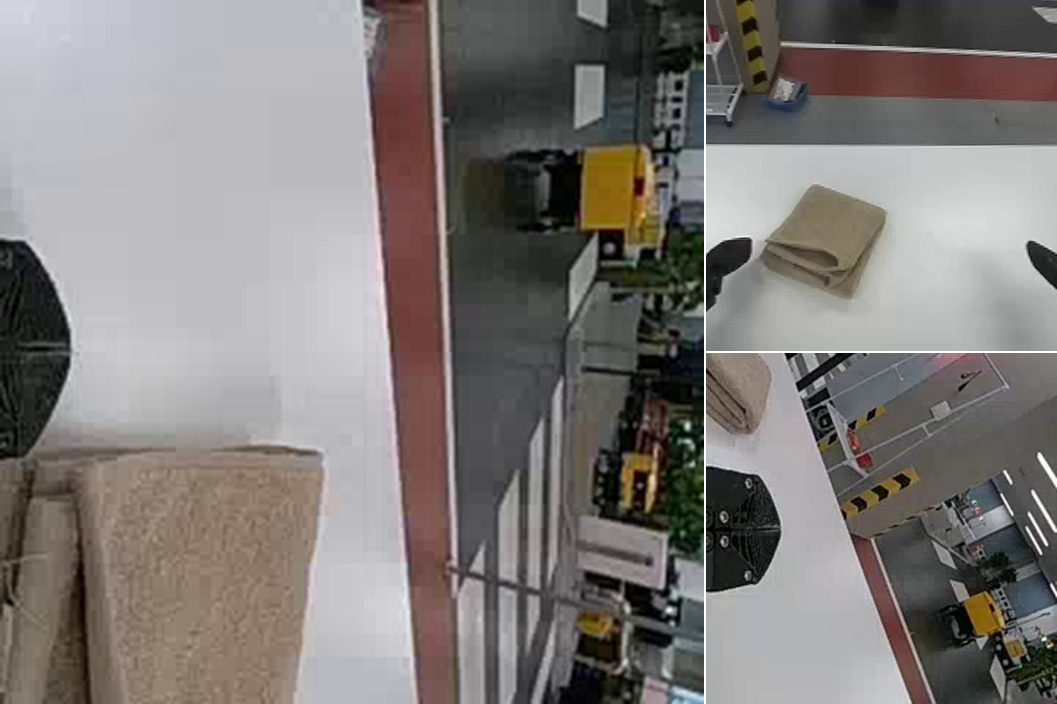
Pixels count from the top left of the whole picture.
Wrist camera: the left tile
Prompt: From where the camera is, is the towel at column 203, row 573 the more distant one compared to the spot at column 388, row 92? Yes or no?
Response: no

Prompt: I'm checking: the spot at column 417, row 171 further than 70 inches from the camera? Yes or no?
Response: yes

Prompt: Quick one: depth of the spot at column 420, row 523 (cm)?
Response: The depth is 333.2 centimetres.

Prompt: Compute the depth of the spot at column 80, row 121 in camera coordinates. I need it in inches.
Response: I'd estimate 9.3 inches.

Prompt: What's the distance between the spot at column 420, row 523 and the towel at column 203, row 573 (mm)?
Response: 3204 millimetres or so.

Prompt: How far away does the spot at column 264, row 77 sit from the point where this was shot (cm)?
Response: It's roughly 33.9 centimetres from the lens.

